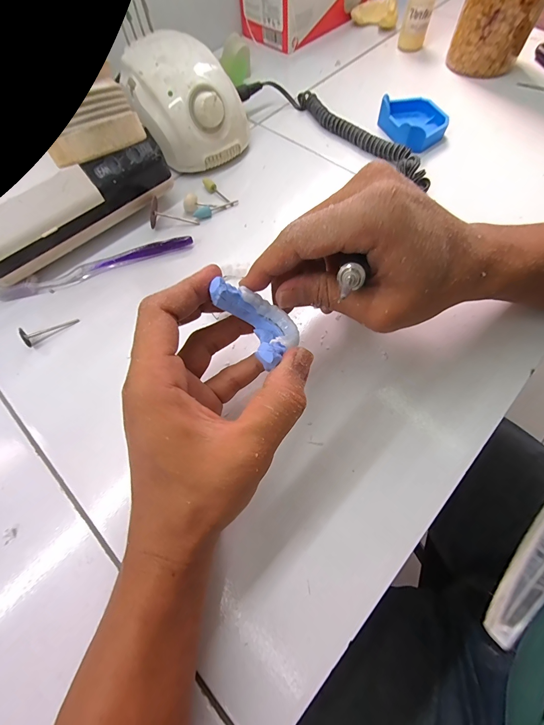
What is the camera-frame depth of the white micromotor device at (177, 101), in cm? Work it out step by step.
Edge pixels: (147, 34), (222, 164)
Real size across the view ≈ 16.8 cm
Size in the image = sqrt((222 - 147)^2 + (164 - 34)^2) = 150 px
Focal length ≈ 310 px
Depth = focal length * real size / size in the image = 310 * 16.8 / 150 = 34.7 cm
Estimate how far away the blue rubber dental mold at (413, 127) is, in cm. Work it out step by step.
Edge pixels: (377, 122), (448, 122)
Real size across the view ≈ 8.3 cm
Size in the image = 448 - 377 = 71 px
Depth = focal length * real size / size in the image = 310 * 8.3 / 71 = 36.2 cm
